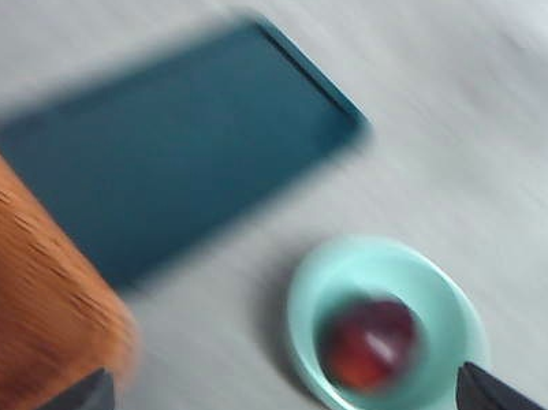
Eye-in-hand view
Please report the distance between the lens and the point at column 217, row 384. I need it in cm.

38.1 cm

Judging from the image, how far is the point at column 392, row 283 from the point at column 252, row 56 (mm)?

234 mm

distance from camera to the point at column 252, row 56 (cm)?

53.3 cm

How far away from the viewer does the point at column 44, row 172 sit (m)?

0.421 m

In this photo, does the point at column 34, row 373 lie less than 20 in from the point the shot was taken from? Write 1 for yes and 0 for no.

1

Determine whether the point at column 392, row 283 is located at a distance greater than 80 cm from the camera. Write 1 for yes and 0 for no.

0

